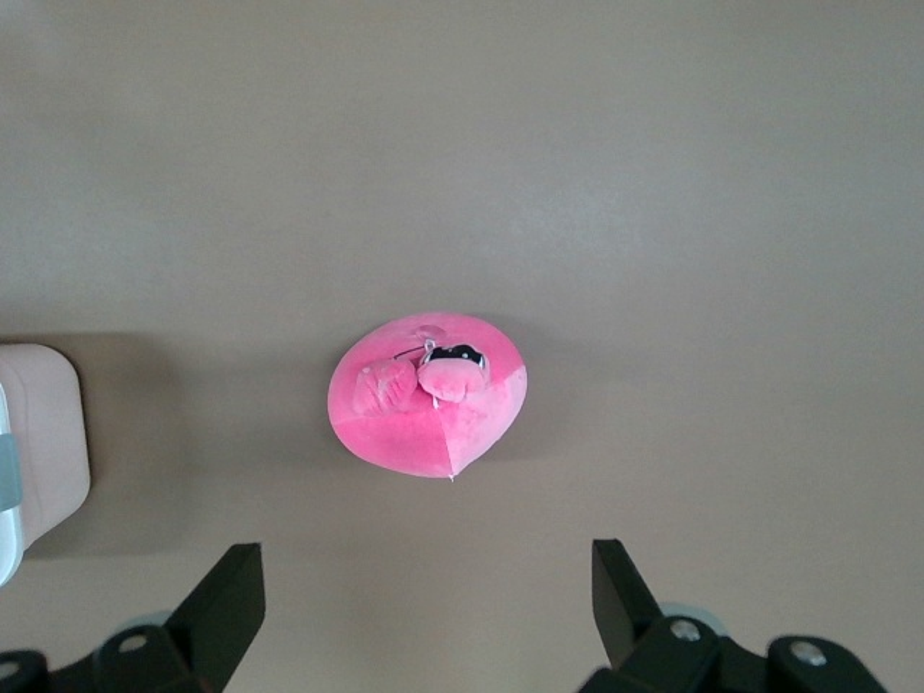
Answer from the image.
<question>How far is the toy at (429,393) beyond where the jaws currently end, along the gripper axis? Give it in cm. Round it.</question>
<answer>About 29 cm along the axis.</answer>
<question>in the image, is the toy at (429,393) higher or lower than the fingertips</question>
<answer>The toy at (429,393) is higher in the image.</answer>
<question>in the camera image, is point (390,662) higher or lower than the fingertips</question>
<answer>Point (390,662) is lower in the camera image.</answer>
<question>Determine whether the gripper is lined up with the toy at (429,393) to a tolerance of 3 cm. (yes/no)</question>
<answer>yes</answer>
